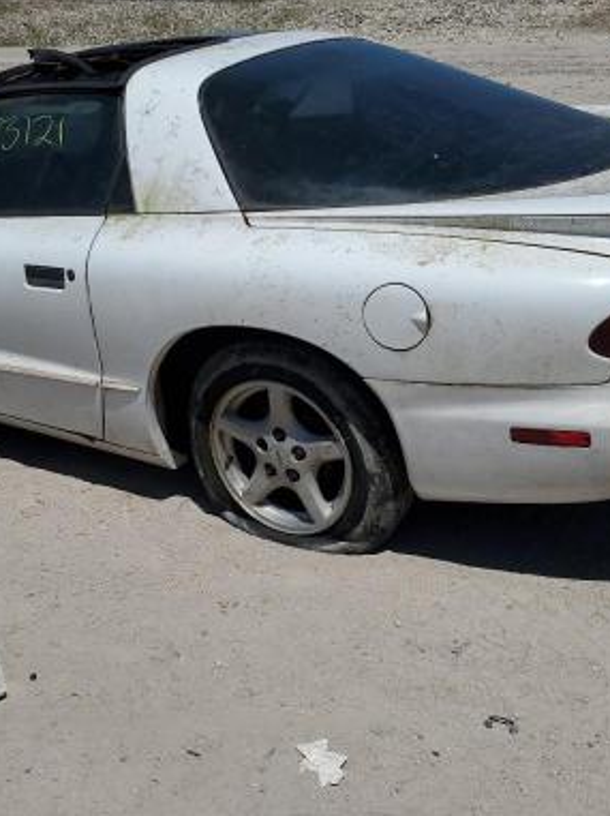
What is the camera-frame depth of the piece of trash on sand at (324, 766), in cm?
244.5
